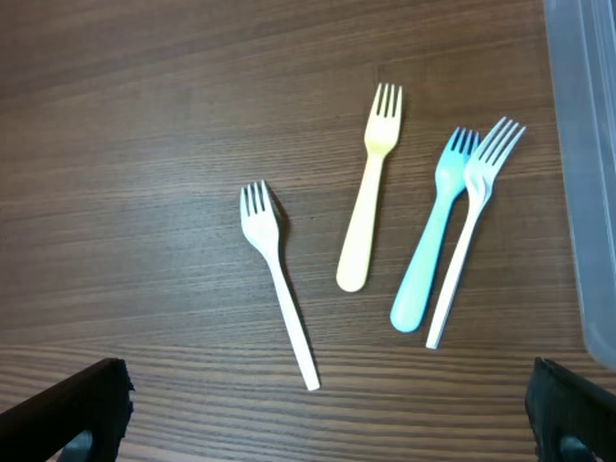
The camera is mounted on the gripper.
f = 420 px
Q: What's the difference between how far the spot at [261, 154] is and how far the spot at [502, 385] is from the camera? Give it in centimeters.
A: 6.7cm
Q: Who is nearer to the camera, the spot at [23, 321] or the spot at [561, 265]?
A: the spot at [561, 265]
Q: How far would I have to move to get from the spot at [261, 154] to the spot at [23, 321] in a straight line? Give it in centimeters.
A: 25.9cm
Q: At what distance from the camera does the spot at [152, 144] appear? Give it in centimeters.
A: 37.5cm
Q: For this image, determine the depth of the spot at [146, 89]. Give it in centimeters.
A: 38.4cm
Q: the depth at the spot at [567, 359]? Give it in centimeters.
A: 27.3cm
